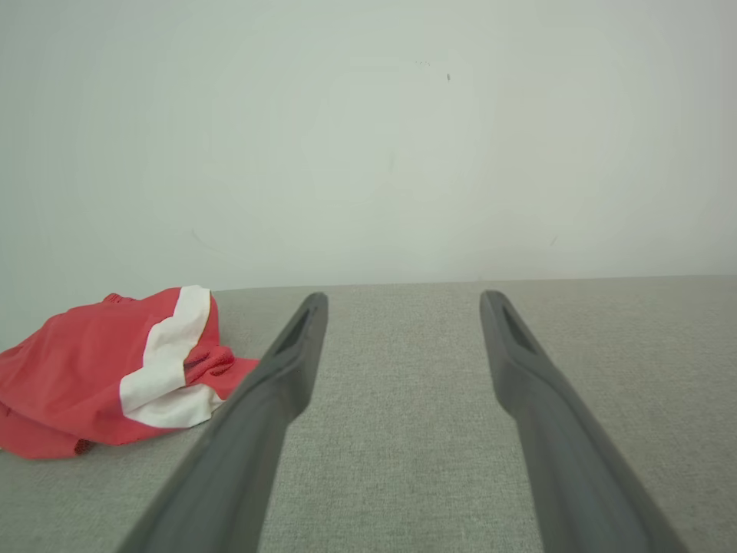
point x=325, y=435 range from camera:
0.25 meters
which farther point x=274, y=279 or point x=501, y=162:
point x=274, y=279
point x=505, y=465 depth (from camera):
0.22 meters
